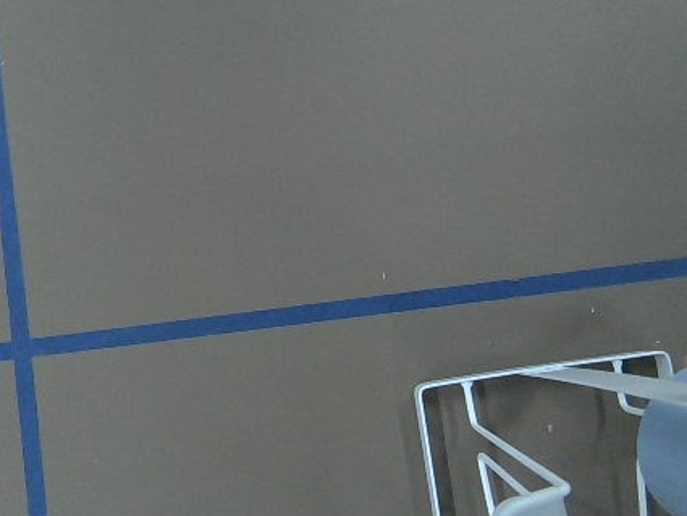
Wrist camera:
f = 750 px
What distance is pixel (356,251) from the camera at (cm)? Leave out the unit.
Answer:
41.0
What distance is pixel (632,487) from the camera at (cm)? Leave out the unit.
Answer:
40.5
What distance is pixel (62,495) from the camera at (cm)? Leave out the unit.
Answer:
39.0
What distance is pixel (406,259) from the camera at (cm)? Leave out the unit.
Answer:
41.1
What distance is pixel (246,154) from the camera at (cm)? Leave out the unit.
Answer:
41.2
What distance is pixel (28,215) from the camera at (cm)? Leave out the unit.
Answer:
40.2
